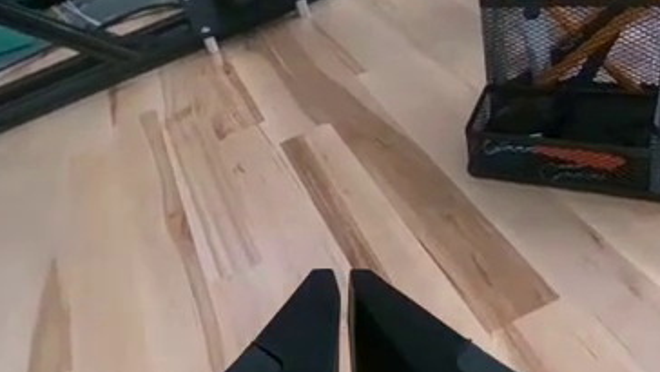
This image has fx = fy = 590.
Now find how far the spot at pixel [258, 160] is from the spot at pixel [15, 258]. Use centimetres. Answer in a sentence.

The distance of the spot at pixel [15, 258] from the spot at pixel [258, 160] is about 20.3 cm.

Is the spot at pixel [642, 88] at less than 84 cm from the camera?

yep

Please give distance of the spot at pixel [180, 187] from the spot at pixel [376, 343]. Use centimetres. Answer in a sentence.

The distance separating the spot at pixel [180, 187] and the spot at pixel [376, 343] is roughly 39.6 cm.

Let me know the depth of the spot at pixel [368, 88]. Use centimetres. Answer in a sentence.

From where the picture was taken, the spot at pixel [368, 88] is about 49.8 cm away.

Give me the range from the camera to the spot at pixel [15, 258]. Use centimetres. Answer in a sentence.

Relative to the camera, the spot at pixel [15, 258] sits at a depth of 43.8 cm.

Would you say the spot at pixel [258, 160] sits under 98 cm away from the camera?

yep

For the log: distance between the spot at pixel [450, 354] and the spot at pixel [368, 88] in centimetres? Answer in a sentence.

The direct distance between the spot at pixel [450, 354] and the spot at pixel [368, 88] works out to 43.8 cm.

Camera-wise, the spot at pixel [376, 343] or the spot at pixel [180, 187], which is closer? Answer in a sentence.

Comparing the spot at pixel [376, 343] with the spot at pixel [180, 187], the nearer to the camera is the spot at pixel [376, 343].

